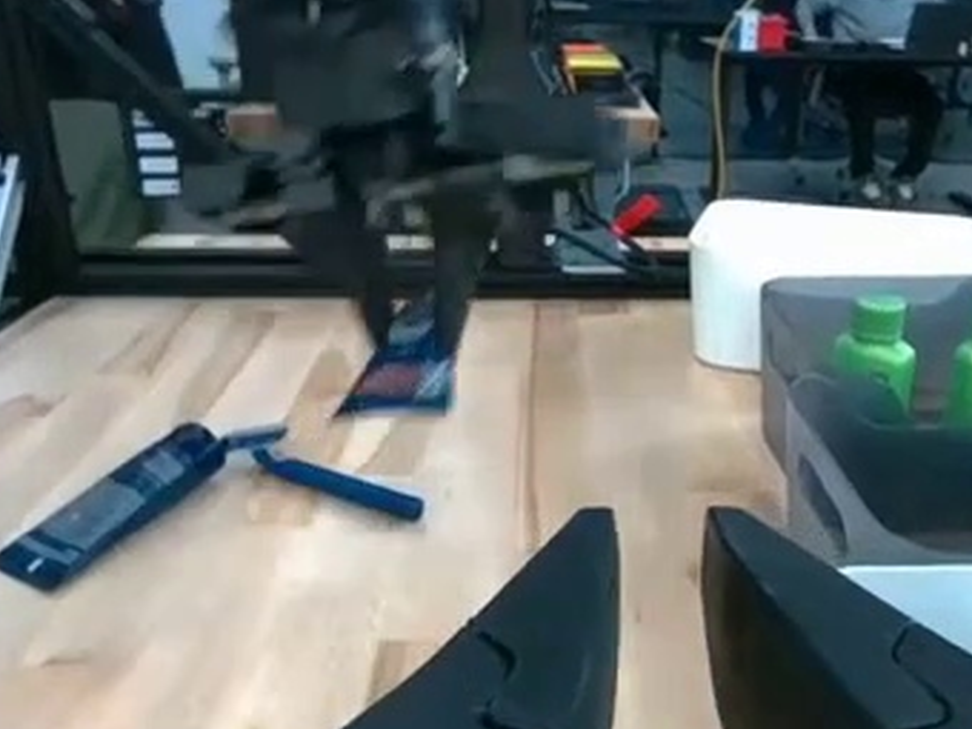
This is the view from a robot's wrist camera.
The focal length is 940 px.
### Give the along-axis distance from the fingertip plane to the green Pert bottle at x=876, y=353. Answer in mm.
302

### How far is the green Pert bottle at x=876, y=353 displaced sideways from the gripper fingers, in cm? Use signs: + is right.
+11.6

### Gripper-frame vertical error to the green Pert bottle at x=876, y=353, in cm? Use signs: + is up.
-7.1

